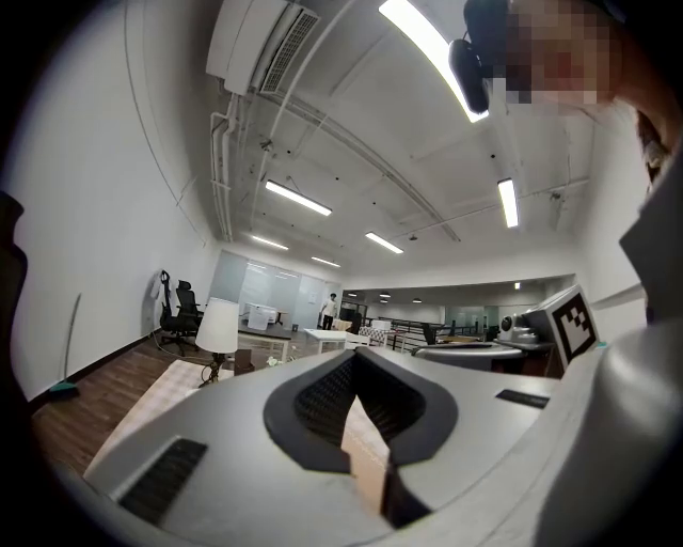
Comparing the point at [472, 263] and the point at [219, 212], the smaller distance from the camera belongs to the point at [219, 212].
The camera sees the point at [490, 220] at a depth of 2.64 meters.
The point at [251, 156] appears at a camera distance of 2.31 meters.
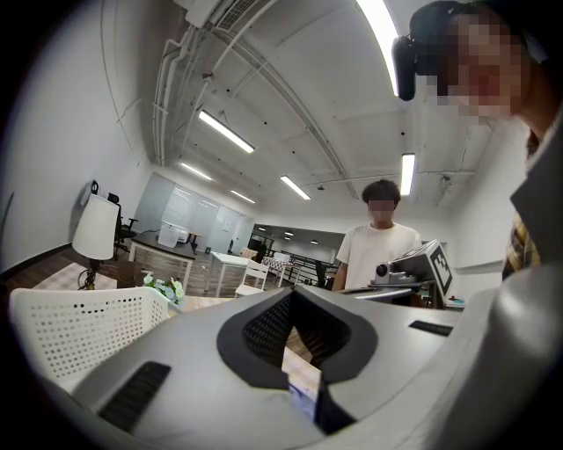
Comparing the point at [280, 262] and the point at [372, 173], the smaller distance from the camera belongs to the point at [372, 173].
The camera sees the point at [386, 127] at a depth of 1.51 meters.
The point at [357, 107] appears at a camera distance of 1.44 meters.
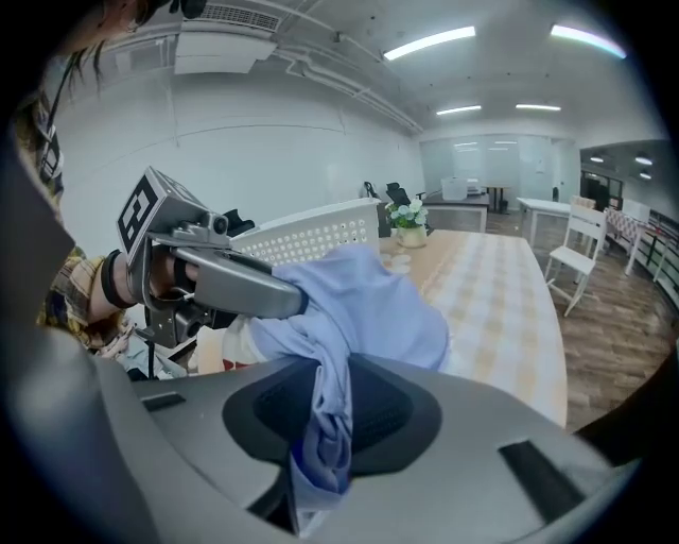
Comparing the point at [486, 257] and the point at [380, 177], the smaller distance from the camera belongs to the point at [486, 257].
The camera sees the point at [280, 235] at a depth of 0.29 meters.
The point at [407, 145] appears at a camera distance of 3.69 meters.
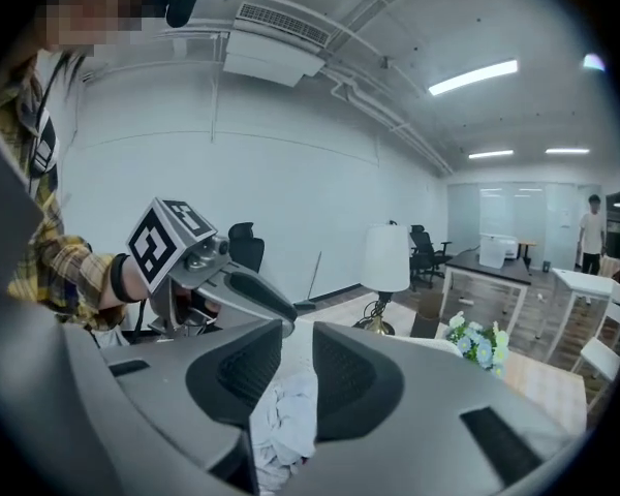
Comparing the point at [424, 140] and the point at [425, 310], the smaller distance from the camera belongs to the point at [425, 310].
The camera sees the point at [269, 98] at a depth of 1.31 meters.
The point at [354, 216] appears at a camera distance of 2.13 meters.
